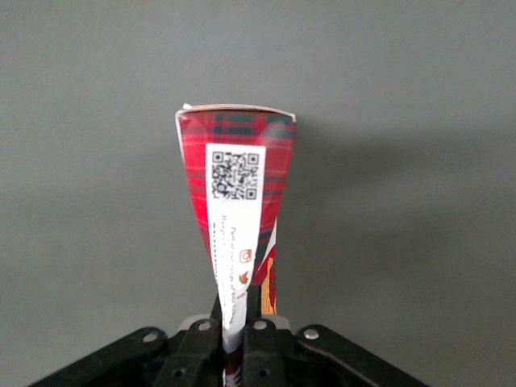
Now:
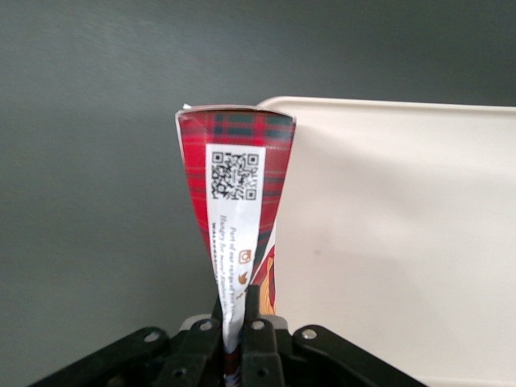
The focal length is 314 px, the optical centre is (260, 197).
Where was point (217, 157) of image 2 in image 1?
moved
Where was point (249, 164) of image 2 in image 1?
moved
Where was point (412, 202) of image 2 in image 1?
out of view
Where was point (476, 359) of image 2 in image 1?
out of view
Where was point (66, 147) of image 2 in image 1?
[428, 22]
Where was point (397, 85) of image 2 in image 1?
out of view
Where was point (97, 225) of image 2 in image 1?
[473, 117]
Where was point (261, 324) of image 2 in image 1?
on the gripper
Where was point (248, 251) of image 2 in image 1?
moved
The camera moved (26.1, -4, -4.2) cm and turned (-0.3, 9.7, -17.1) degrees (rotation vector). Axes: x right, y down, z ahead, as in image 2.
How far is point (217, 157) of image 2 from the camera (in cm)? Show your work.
Same point in image 1: it moved, so can't triangulate
Estimated depth ~ 10.7 cm
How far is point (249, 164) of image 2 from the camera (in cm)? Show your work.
Same point in image 1: it moved, so can't triangulate
Estimated depth ~ 10.8 cm
